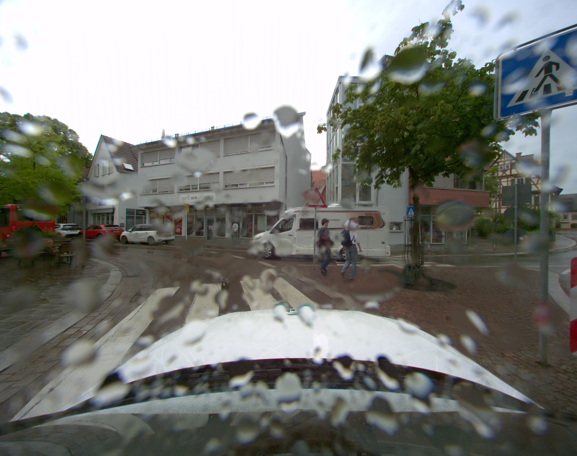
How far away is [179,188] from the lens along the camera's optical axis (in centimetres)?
1961

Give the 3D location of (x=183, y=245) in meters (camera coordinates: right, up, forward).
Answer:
(-8.40, -1.43, 16.62)

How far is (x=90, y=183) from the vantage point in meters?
26.5

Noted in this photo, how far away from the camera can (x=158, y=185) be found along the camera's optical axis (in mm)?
20397

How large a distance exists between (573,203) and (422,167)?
369 feet

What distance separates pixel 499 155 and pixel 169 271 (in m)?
10.3

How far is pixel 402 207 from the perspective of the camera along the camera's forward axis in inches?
610

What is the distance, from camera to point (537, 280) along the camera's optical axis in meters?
6.08

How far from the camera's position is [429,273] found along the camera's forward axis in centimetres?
706

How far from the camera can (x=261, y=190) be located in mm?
16296

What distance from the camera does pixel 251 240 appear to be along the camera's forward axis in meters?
17.6

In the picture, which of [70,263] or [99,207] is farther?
[99,207]

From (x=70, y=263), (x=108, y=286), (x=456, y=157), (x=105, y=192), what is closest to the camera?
(x=456, y=157)

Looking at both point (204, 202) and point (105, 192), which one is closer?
point (204, 202)

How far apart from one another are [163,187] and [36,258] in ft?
39.0

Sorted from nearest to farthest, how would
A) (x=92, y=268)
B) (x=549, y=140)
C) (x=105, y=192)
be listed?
(x=549, y=140), (x=92, y=268), (x=105, y=192)

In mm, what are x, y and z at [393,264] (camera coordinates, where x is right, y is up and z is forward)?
(4574, -1688, 9739)

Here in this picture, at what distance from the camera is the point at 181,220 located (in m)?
20.4

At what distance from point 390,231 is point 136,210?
27675mm

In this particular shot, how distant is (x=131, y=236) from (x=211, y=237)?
6.61 m

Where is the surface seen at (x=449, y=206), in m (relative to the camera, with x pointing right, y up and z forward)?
(12.46, 1.55, 17.13)

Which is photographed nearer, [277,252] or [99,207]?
[277,252]

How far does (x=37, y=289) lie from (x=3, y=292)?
53 centimetres
